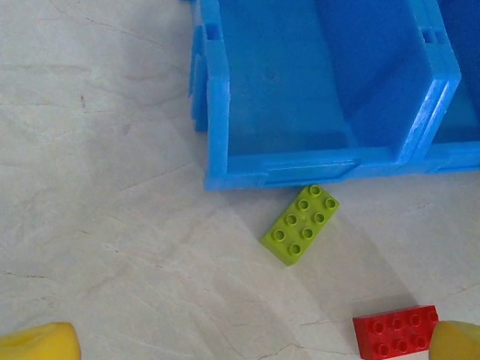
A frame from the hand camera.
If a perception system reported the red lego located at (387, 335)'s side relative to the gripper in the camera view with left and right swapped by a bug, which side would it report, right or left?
Left.

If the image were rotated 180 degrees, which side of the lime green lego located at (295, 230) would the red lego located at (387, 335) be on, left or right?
Left.

